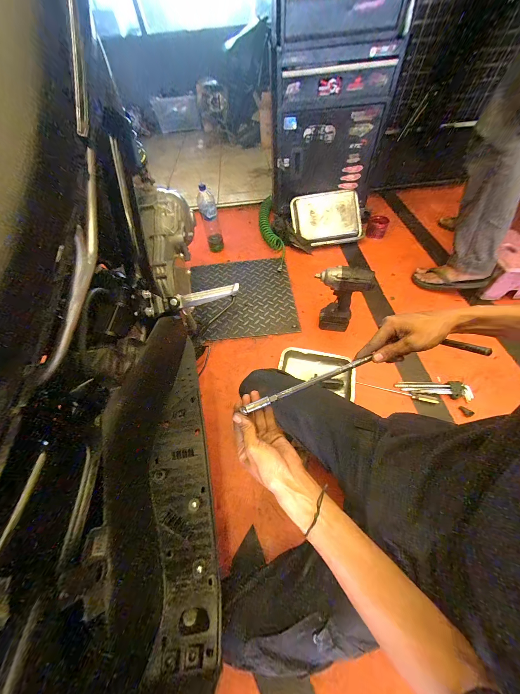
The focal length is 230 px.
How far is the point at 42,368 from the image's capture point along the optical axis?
35.6cm

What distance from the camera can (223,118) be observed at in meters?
2.089

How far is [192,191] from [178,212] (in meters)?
1.200

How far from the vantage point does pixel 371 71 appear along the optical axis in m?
0.884

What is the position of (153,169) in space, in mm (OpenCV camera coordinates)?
(-749, -1246, 1652)

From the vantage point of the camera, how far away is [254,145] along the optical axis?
2.143m

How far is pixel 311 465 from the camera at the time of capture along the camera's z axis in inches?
17.69

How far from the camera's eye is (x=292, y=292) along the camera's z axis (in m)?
1.051

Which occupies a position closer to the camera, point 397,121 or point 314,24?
point 314,24

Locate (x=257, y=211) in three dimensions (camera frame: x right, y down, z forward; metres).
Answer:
(-0.018, -0.858, 1.485)

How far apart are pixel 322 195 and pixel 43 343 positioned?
127.4cm

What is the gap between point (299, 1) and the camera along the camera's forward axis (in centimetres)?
74.6

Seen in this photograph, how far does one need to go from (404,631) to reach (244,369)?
0.689 meters

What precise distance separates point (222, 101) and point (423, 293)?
7.167ft

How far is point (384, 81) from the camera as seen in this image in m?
0.909

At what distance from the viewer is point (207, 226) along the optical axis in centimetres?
124.5

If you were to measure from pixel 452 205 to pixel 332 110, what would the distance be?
1.244 meters

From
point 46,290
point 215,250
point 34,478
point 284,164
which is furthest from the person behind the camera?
point 215,250

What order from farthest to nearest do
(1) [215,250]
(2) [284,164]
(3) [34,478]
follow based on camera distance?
(1) [215,250], (2) [284,164], (3) [34,478]

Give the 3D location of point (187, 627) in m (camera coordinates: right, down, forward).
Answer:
(-0.116, 0.449, 0.376)

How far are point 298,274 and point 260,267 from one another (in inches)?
7.59

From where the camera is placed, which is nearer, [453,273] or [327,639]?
[327,639]
